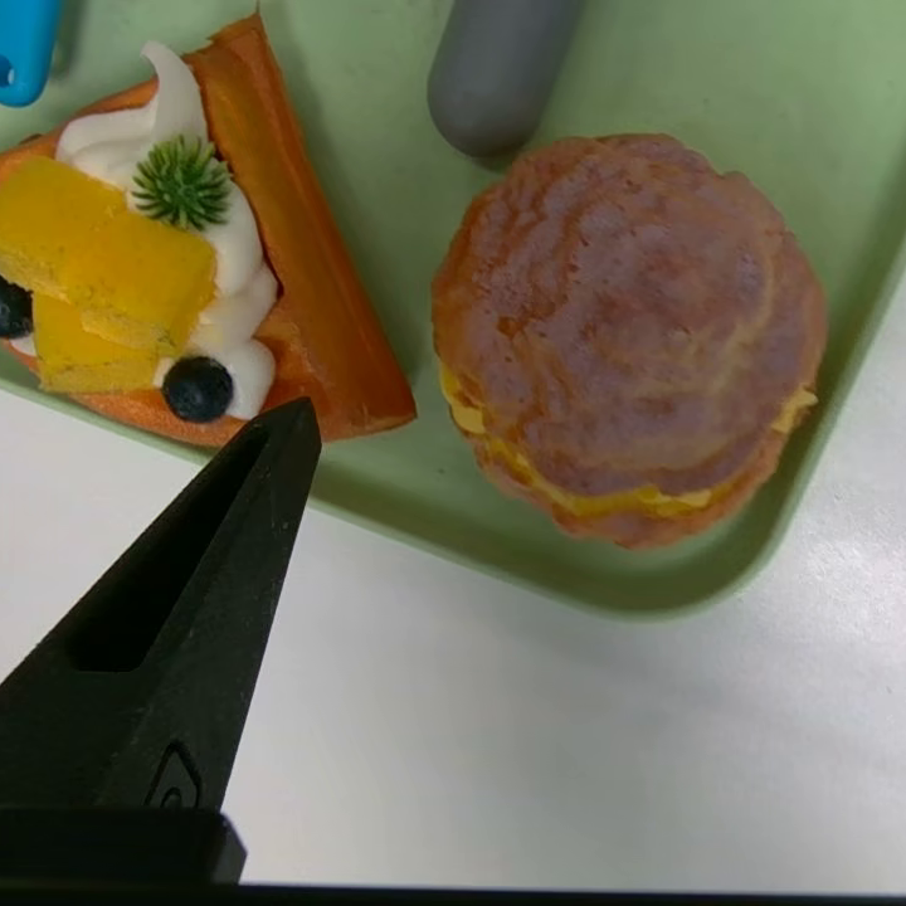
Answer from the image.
**How wide does the hand have to open to take the bun at <627, 334> in meters? No need to be exact.**
Something like 0.07 m.

**From where this photo was taken, how far away is the bun at <627, 334> in meters? No need to be exact.**
Estimated at 0.13 m.

